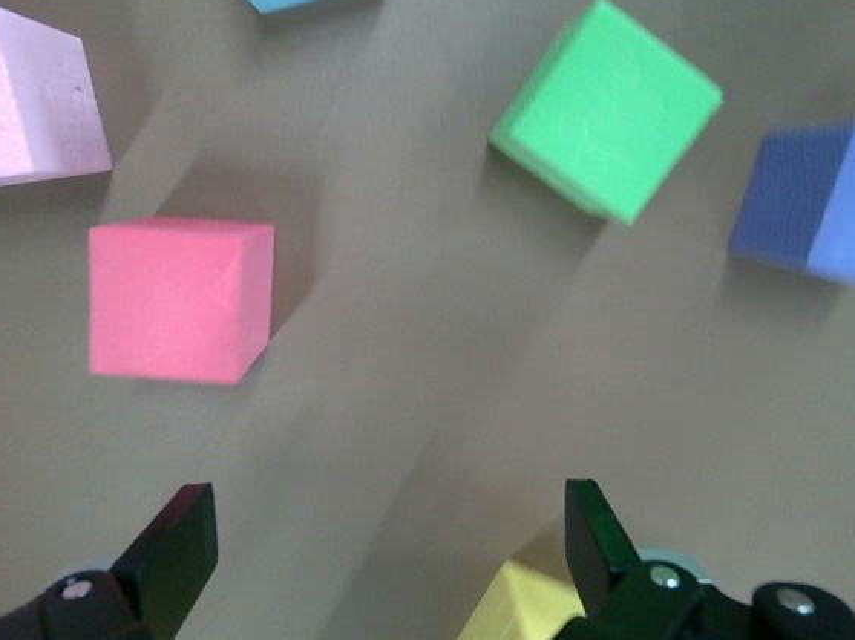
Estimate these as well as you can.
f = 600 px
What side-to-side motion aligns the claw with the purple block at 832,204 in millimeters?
Should be 175 mm right.
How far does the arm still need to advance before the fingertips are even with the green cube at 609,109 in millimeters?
75 mm ahead.
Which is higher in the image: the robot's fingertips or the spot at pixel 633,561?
The robot's fingertips are higher in the image.
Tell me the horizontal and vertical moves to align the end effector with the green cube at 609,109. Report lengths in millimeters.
That's 80 mm right and 115 mm up.
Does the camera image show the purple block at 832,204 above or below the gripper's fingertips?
The purple block at 832,204 appears above the gripper's fingertips in the camera image.
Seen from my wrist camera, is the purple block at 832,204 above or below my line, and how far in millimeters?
Go 79 mm up.
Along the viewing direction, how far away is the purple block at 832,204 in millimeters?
239 mm, roughly.
